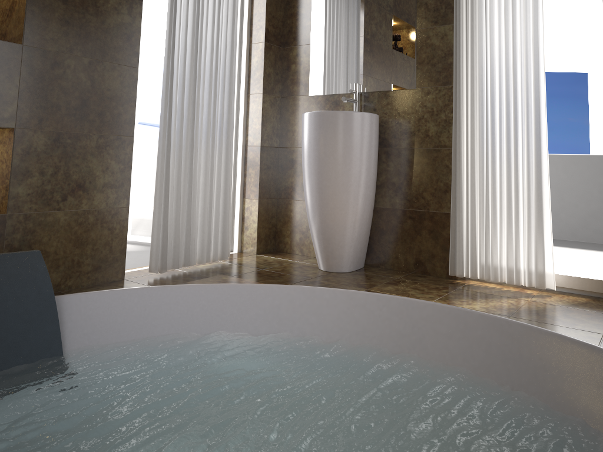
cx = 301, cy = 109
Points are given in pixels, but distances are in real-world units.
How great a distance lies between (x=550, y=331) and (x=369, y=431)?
0.54 m

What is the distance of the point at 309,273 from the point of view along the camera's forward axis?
280 centimetres

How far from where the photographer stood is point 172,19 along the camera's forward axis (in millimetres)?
2784

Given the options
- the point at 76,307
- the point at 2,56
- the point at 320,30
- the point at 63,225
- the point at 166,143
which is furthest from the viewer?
the point at 320,30

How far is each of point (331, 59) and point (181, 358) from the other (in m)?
2.35

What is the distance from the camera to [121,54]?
101 inches

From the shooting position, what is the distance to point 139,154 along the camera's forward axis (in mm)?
3876

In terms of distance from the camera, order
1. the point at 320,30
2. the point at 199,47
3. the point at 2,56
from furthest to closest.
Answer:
the point at 320,30
the point at 199,47
the point at 2,56

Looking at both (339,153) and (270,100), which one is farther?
(270,100)

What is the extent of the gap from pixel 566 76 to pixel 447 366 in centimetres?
1784

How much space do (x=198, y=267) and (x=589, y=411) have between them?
2.18 m

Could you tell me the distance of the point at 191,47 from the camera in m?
2.88

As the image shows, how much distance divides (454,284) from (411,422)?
5.72 feet

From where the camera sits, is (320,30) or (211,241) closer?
(211,241)

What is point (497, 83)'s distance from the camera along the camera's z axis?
273 cm

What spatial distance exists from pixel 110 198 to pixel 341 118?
49.7 inches

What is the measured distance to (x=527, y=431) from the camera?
103 centimetres

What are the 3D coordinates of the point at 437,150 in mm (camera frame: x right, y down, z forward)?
(778, 240, 2904)

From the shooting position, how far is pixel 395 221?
301 cm

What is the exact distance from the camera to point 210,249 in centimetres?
296

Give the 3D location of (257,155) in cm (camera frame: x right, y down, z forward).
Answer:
(-30, 31, 342)

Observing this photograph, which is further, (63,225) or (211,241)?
(211,241)

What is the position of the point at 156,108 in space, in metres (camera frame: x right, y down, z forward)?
(-1.10, 0.00, 3.85)
